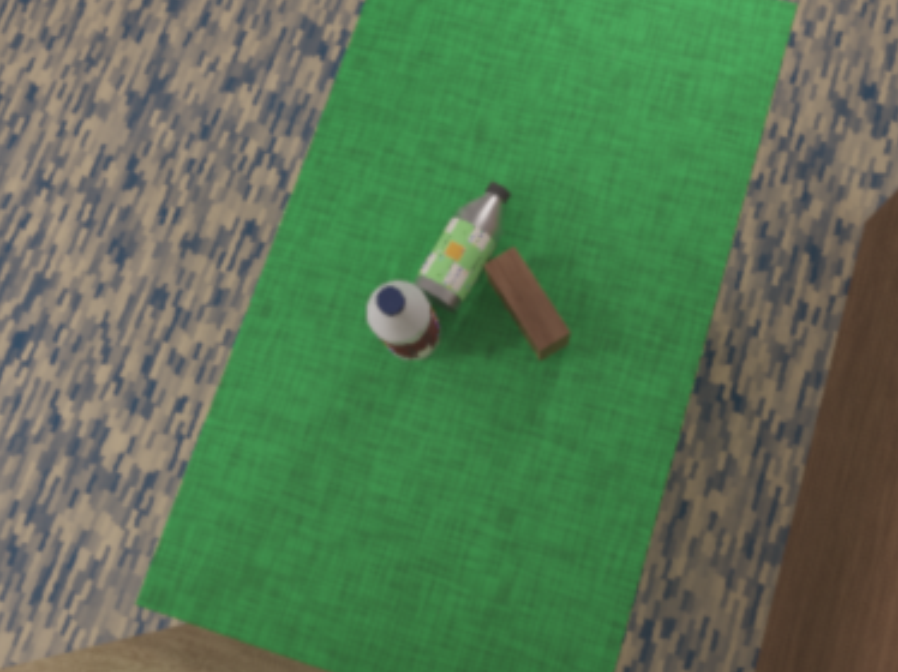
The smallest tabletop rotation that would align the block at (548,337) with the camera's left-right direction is 59°.
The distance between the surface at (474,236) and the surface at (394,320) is 16.4cm.
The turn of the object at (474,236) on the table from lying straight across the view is 59°.
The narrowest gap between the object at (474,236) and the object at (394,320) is 1.0cm.
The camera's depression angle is 77°.
